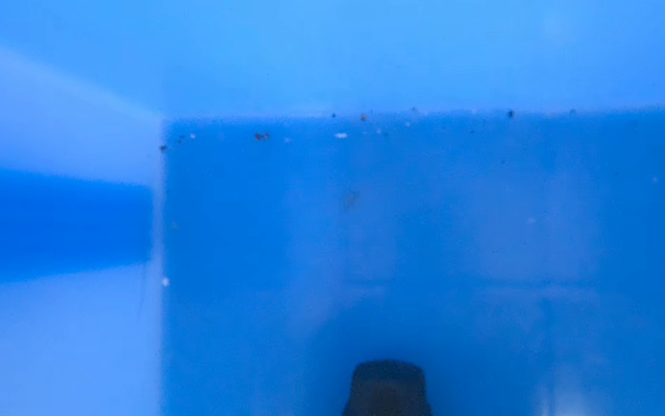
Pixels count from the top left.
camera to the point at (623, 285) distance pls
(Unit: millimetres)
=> roughly 89 millimetres
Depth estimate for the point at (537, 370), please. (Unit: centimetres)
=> roughly 9.3 centimetres
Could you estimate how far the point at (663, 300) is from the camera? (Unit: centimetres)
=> roughly 8.7 centimetres
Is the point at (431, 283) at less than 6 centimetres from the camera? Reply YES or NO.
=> NO
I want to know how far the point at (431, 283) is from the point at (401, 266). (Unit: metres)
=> roughly 0.007 metres
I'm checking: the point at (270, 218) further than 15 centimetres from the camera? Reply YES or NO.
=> NO
